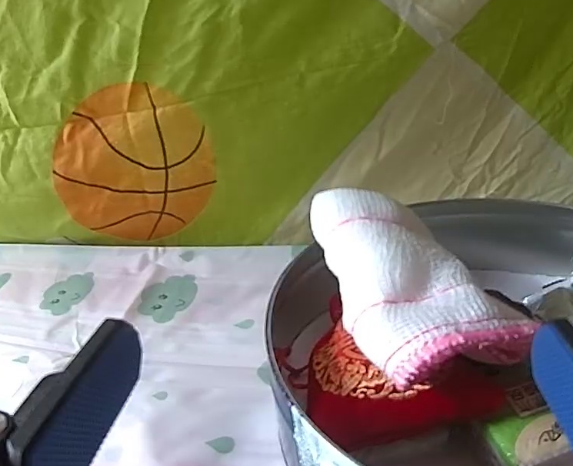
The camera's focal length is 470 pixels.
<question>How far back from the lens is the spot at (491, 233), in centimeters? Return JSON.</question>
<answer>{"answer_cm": 32.3}</answer>
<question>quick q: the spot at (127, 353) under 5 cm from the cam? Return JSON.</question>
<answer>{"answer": false}</answer>
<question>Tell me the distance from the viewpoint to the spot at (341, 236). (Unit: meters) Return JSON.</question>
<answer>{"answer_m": 0.200}</answer>
